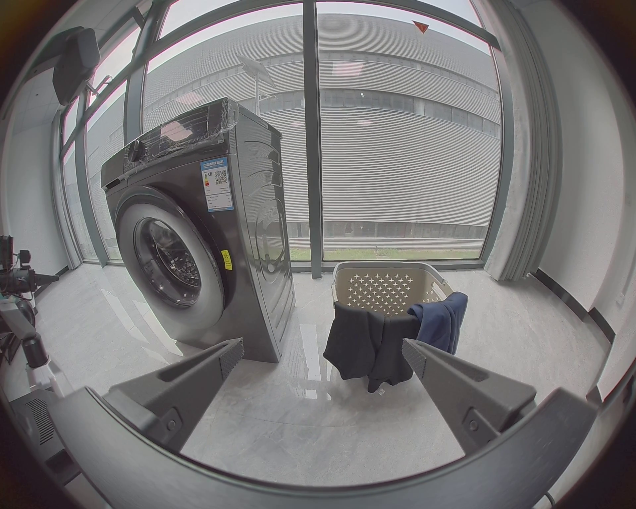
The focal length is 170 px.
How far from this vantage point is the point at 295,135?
2.879 feet

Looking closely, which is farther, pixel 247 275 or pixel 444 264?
pixel 444 264

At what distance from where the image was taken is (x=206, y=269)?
368 millimetres

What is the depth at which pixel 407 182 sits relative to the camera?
3.299 ft

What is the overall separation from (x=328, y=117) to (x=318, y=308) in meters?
1.110

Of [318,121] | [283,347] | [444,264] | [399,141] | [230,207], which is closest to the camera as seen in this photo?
[230,207]

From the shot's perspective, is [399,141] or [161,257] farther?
[399,141]

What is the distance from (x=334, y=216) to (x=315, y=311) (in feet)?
2.033

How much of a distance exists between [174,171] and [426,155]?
4.243ft

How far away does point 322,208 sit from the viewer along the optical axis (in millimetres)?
1103

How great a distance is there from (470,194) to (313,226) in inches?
47.78

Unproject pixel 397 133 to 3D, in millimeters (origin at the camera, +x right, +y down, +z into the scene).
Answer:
(492, -748, 875)

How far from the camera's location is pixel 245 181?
0.357 m

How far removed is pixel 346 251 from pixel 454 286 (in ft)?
2.675

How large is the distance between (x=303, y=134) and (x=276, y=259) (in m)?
0.766

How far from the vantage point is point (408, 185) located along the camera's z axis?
1016 mm

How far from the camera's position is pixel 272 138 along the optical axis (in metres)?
0.503

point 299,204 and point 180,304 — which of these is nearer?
point 180,304

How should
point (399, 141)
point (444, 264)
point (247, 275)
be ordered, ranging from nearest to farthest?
1. point (247, 275)
2. point (399, 141)
3. point (444, 264)

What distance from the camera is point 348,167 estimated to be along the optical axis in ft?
3.248

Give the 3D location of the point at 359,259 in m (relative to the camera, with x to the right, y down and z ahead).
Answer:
(0.312, 0.037, 1.271)

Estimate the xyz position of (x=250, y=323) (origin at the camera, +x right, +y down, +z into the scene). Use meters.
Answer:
(-0.209, 0.213, 0.492)

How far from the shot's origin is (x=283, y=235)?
26.43 inches
